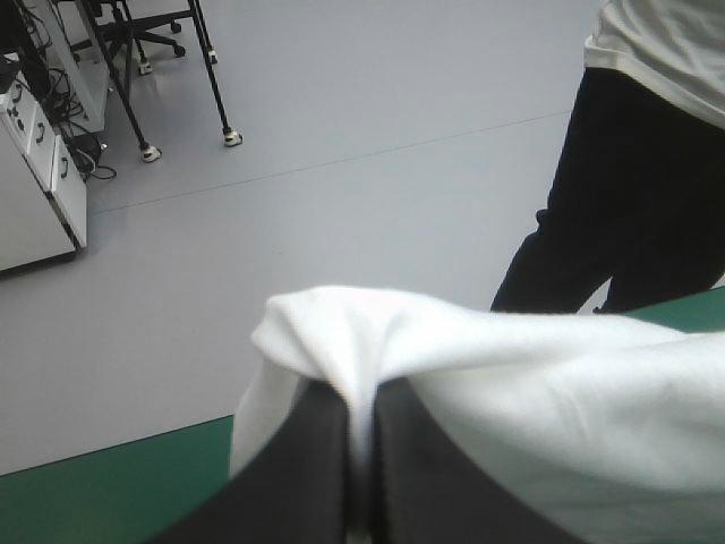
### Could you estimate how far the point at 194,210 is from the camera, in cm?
219.2 cm or so.

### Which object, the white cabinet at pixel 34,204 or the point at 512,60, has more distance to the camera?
The point at 512,60.

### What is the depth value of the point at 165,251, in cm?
I'd estimate 202.6 cm.

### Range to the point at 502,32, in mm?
3105 mm, roughly.

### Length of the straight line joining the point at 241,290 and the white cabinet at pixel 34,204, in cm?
It comes to 73.0 cm.

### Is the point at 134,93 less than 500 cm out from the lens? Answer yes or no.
yes

